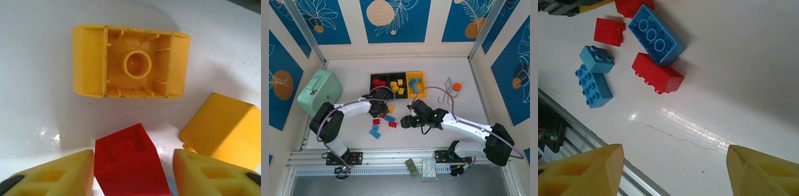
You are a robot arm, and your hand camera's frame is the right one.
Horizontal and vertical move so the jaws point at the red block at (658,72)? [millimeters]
left: 17 / up: 14
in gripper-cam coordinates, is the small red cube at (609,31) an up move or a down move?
up
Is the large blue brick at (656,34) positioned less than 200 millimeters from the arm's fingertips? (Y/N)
Y
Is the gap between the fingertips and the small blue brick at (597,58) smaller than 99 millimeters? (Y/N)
N
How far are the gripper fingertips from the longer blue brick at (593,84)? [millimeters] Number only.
187
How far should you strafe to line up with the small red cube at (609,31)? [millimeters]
left: 87
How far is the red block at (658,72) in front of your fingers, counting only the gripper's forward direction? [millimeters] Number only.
90
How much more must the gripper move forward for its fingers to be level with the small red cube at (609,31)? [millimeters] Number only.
164
